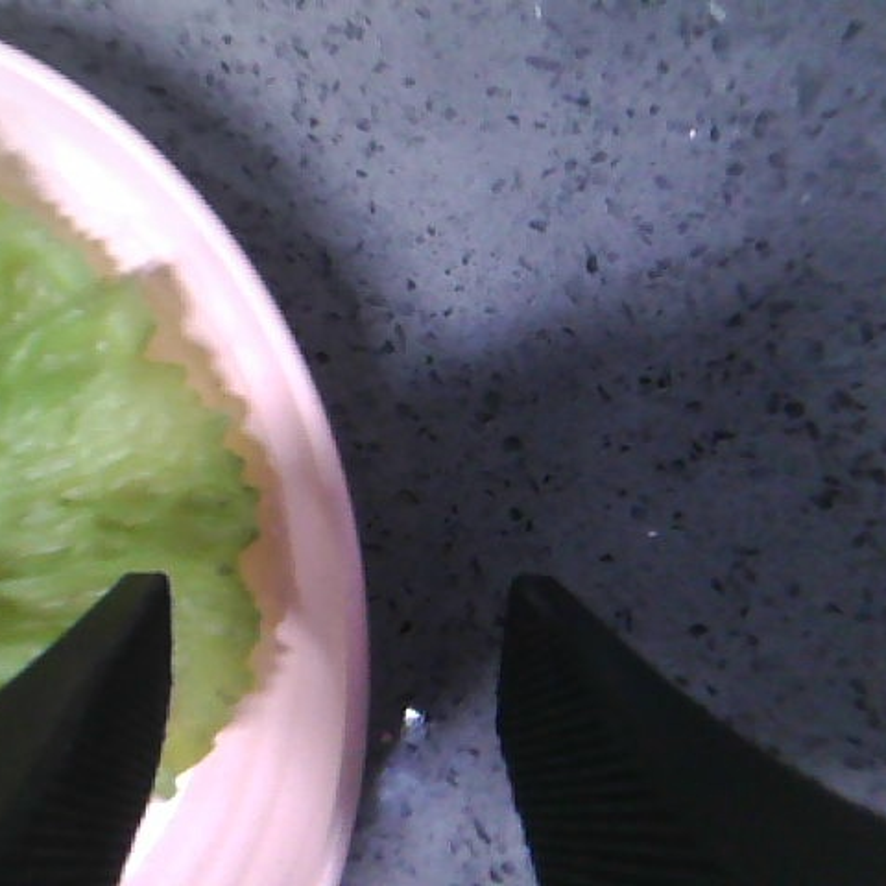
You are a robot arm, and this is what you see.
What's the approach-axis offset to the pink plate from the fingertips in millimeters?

Around 9 millimetres forward.

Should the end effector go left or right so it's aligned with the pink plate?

For the pink plate, it's left.

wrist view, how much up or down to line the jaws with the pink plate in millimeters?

Roughly 38 millimetres down.

